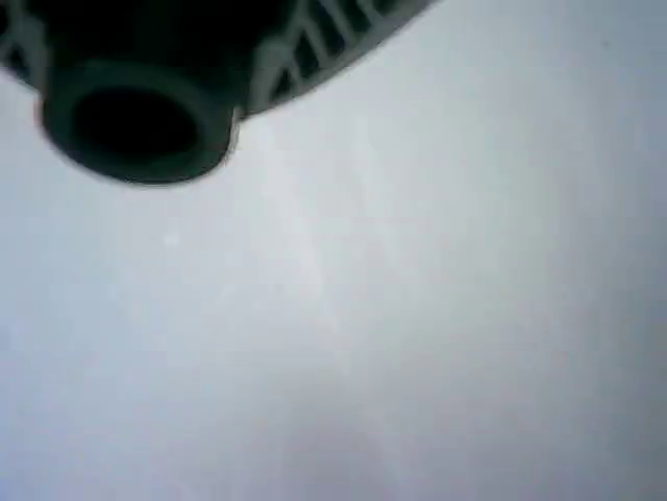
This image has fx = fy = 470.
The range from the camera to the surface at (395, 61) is 132 millimeters.
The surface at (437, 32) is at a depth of 134 millimeters.
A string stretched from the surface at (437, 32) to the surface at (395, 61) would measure 15 millimeters.
